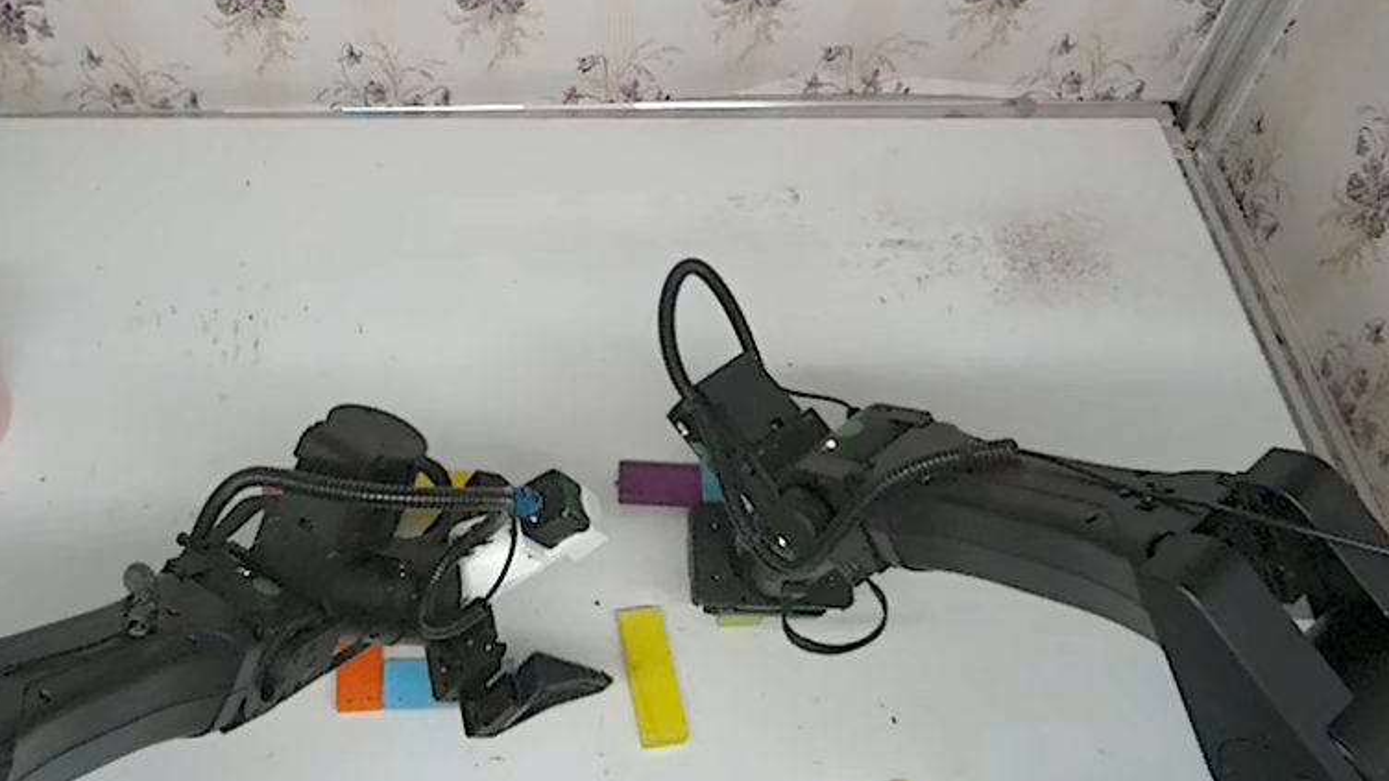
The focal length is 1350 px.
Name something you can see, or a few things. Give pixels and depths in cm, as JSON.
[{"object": "yellow long block", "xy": [660, 700], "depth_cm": 88.4}]
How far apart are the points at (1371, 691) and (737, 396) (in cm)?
34.1
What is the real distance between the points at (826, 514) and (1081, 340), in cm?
51.3
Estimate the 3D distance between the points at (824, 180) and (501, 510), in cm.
53.1
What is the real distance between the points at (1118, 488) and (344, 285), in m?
0.69
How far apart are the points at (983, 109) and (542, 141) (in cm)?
42.1
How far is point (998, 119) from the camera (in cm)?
126.8
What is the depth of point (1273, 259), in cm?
119.3
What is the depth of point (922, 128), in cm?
124.8
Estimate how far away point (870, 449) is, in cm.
68.3
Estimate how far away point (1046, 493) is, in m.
0.58
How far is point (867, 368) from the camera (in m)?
1.09
